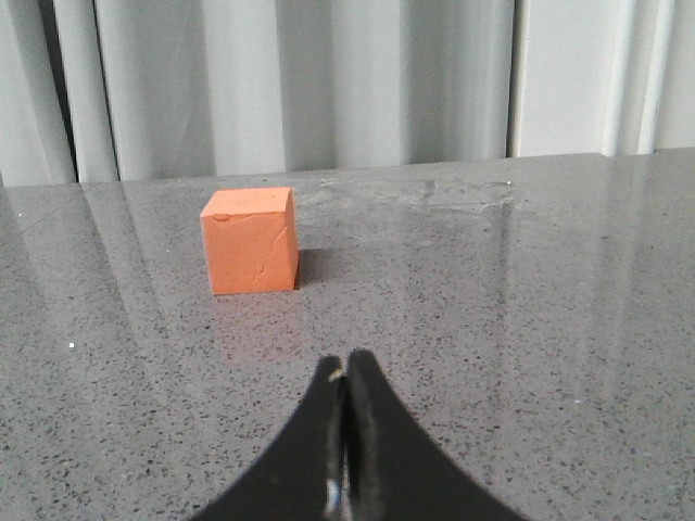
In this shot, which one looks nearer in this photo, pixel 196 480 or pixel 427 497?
pixel 427 497

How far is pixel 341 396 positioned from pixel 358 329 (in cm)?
24.3

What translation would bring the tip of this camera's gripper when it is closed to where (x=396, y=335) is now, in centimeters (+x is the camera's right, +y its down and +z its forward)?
(2.9, 2.2, 20.8)

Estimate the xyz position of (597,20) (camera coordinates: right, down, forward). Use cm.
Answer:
(30.7, -27.6, 65.4)

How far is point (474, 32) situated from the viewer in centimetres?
66.6

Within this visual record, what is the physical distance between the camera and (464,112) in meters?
0.71

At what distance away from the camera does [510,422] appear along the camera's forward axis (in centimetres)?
24.8

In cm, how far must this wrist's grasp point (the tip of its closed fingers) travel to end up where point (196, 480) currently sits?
14.4

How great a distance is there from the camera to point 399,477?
0.07 m

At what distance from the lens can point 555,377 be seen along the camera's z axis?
279mm

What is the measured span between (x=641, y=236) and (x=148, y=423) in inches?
15.85

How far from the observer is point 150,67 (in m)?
0.68

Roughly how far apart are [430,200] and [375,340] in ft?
0.94

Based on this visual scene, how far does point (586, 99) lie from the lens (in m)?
0.69

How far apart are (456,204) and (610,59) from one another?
1.014 feet

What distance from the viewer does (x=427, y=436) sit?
0.266 feet

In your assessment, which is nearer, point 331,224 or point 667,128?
point 331,224

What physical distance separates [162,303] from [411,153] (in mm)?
445

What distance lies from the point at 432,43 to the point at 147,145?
0.40 meters

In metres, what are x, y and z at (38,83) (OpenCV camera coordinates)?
(-0.383, -0.207, 0.678)

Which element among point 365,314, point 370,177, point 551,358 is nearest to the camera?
point 551,358

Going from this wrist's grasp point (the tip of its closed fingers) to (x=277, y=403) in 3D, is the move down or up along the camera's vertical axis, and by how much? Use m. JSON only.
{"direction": "down", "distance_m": 0.047}

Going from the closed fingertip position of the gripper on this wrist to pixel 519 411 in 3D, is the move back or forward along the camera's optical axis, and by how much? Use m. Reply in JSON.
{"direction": "forward", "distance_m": 0.139}

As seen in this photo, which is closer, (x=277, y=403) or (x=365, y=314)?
(x=277, y=403)

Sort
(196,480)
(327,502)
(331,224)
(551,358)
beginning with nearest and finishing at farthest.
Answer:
(327,502) → (196,480) → (551,358) → (331,224)

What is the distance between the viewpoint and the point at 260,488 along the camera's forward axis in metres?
0.07

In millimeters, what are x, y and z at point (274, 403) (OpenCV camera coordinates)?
(-35, 79, 271)
